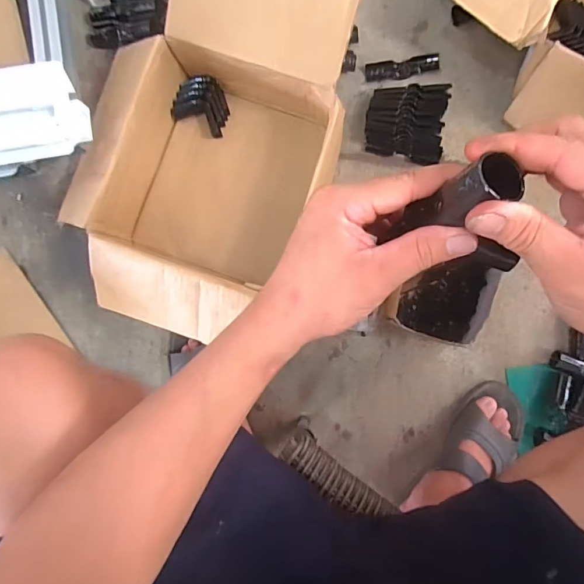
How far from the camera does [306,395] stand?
72.2cm

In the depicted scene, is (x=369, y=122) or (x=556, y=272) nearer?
(x=556, y=272)

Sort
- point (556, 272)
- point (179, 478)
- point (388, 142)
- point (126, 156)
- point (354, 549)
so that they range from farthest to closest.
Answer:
point (388, 142), point (126, 156), point (354, 549), point (179, 478), point (556, 272)

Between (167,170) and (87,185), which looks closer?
(87,185)

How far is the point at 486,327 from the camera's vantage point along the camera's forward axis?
69.4 centimetres

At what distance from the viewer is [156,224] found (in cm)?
74.9

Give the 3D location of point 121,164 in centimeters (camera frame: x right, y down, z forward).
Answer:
(-25.5, -19.2, 65.0)

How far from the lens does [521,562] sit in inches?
14.88

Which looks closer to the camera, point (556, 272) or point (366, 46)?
point (556, 272)

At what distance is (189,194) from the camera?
2.401 feet

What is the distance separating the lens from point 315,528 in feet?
1.476

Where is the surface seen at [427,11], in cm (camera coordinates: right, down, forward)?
(24.5, -50.8, 73.6)

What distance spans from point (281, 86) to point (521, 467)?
628 mm

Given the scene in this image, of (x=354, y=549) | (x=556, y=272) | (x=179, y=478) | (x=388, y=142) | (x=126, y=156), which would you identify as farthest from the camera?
(x=388, y=142)

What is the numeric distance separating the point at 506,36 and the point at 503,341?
483mm

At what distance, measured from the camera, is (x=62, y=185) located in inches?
30.24

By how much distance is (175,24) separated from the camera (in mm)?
622

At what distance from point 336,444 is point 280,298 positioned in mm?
527

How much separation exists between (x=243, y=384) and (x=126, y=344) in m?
0.556

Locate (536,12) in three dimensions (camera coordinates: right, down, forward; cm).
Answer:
(36.7, -42.0, 60.0)

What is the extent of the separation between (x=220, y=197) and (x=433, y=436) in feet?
1.764

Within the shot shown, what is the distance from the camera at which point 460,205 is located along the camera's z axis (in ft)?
0.756

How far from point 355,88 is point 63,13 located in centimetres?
47.0
